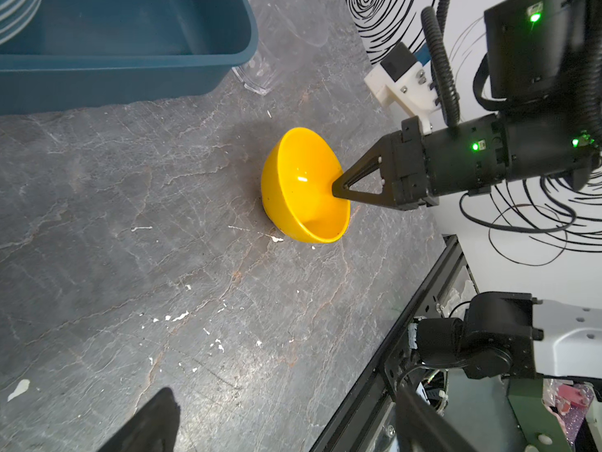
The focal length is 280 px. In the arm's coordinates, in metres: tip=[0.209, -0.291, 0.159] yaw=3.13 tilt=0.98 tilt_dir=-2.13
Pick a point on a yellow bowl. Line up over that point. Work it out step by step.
Yellow bowl: at (302, 169)
Spot straight below the gripper: (159, 368)
Error right in the picture ≈ 0.119 m
Error up in the picture ≈ 0.189 m
Picture right, in the arm's axes = (cos(yaw), sin(yaw)) = (cos(3.13), sin(3.13)) = (-1.000, 0.012)
Picture up, in the arm's axes = (-sin(yaw), cos(yaw)) = (-0.012, -1.000)
Move = error right * picture right + error up * picture up = 0.119 * (-1.000, 0.012) + 0.189 * (-0.012, -1.000) = (-0.121, -0.188) m
Goal = tip + move = (0.209, -0.291) + (-0.121, -0.188) = (0.088, -0.479) m
Distance to move = sqrt((-0.121)^2 + (-0.188)^2) = 0.224 m
Lined up before moving (within 0.02 m)? 0.224 >= 0.02, so no
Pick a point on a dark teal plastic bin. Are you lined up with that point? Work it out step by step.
Dark teal plastic bin: at (107, 46)
Spot straight below the gripper: (159, 368)
Error right in the picture ≈ -0.075 m
Error up in the picture ≈ 0.239 m
Picture right, in the arm's axes = (cos(yaw), sin(yaw)) = (cos(3.13), sin(3.13)) = (-1.000, 0.012)
Picture up, in the arm's axes = (-sin(yaw), cos(yaw)) = (-0.012, -1.000)
Move = error right * picture right + error up * picture up = -0.075 * (-1.000, 0.012) + 0.239 * (-0.012, -1.000) = (0.072, -0.240) m
Goal = tip + move = (0.209, -0.291) + (0.072, -0.240) = (0.281, -0.531) m
Distance to move = sqrt(0.072^2 + (-0.240)^2) = 0.251 m
Lined up (within 0.02 m)? 0.251 >= 0.02, so no
